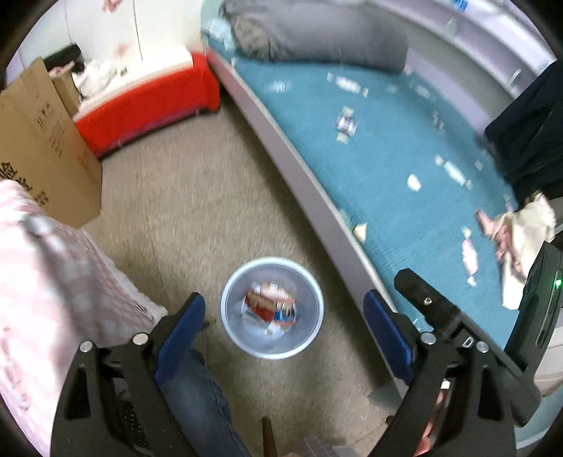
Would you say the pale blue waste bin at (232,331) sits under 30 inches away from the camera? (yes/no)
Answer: yes
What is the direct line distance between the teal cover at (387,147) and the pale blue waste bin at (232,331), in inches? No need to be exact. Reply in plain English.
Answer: The Euclidean distance from the teal cover at (387,147) to the pale blue waste bin at (232,331) measures 24 inches.
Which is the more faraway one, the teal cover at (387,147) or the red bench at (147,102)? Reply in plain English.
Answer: Comparing the red bench at (147,102) and the teal cover at (387,147), the more distant object is the red bench.
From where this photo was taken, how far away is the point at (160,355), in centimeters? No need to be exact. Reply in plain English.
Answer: The distance between the lens and the point at (160,355) is 6 centimeters.
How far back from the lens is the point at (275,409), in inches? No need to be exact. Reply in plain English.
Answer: The point at (275,409) lies at roughly 23 inches from the camera.
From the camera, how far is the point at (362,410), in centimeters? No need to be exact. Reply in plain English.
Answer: The point at (362,410) appears at a camera distance of 61 centimeters.
